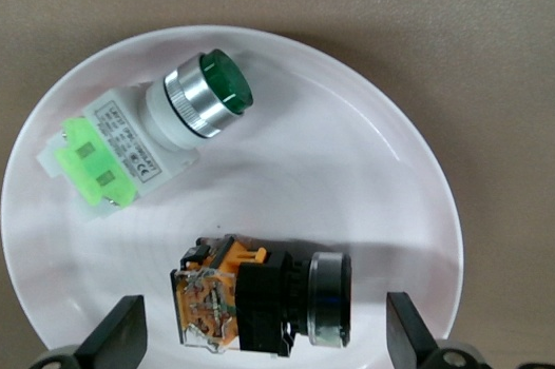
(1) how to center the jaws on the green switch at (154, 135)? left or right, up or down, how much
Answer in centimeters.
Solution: Left by 3.7 centimeters, up by 6.8 centimeters.
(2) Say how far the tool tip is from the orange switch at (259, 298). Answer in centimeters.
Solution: 1.5 centimeters.
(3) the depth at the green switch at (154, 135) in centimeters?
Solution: 14.0 centimeters.
